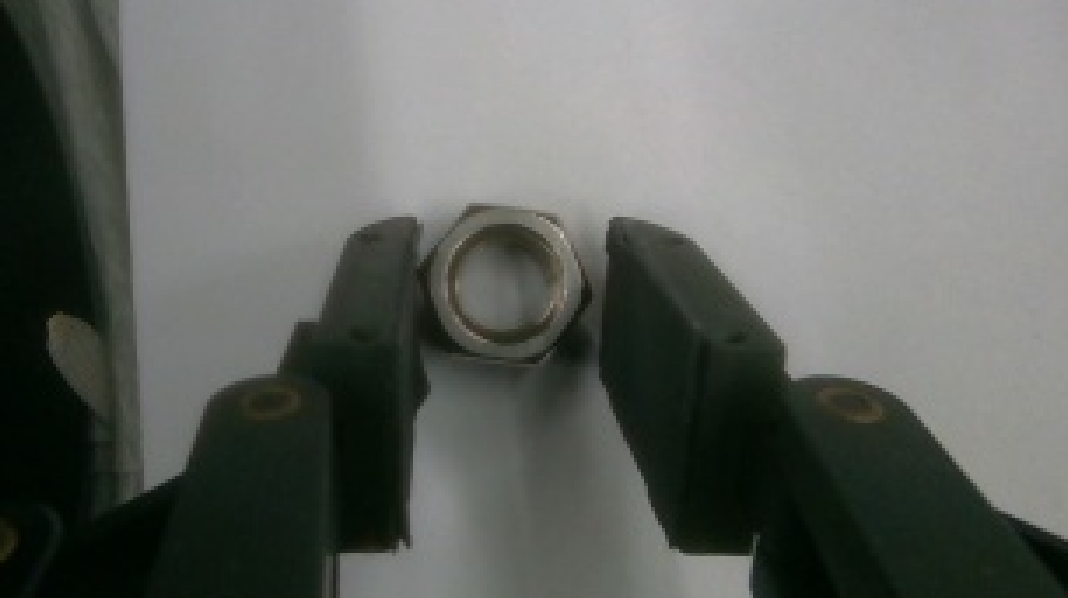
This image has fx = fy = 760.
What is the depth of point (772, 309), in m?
0.111
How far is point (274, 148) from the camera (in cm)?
11.6
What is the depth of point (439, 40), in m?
0.117
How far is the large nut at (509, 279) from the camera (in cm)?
9.0
